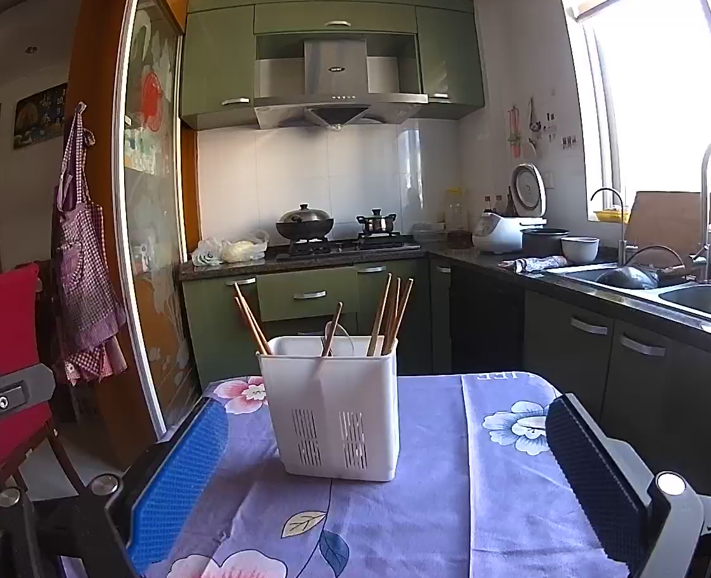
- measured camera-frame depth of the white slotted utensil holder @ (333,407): 38.7 centimeters.
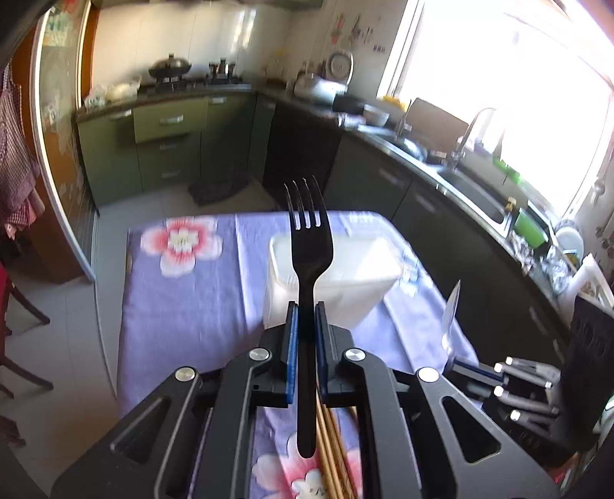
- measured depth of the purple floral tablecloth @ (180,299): 32.1 centimeters.
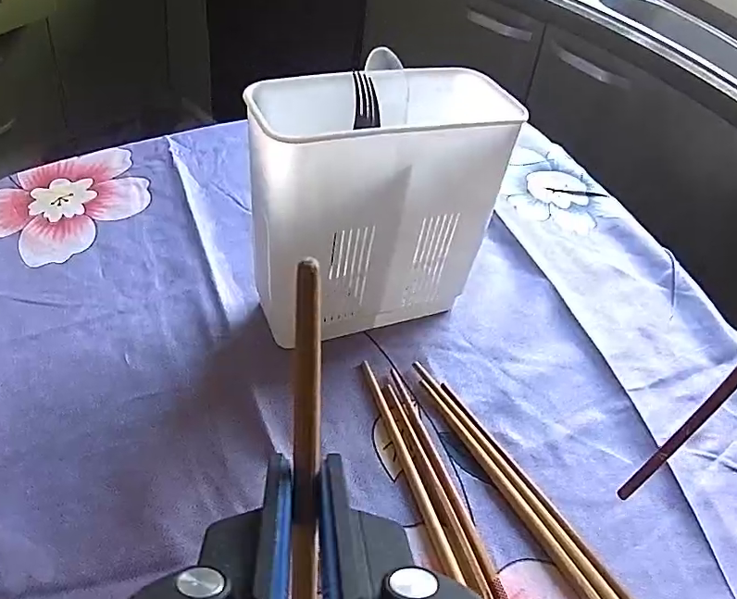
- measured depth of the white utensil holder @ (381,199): 28.8 centimeters.
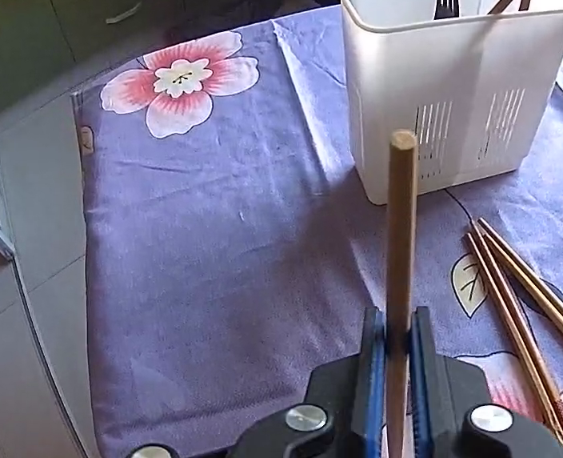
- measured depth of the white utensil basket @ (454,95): 27.3 centimeters.
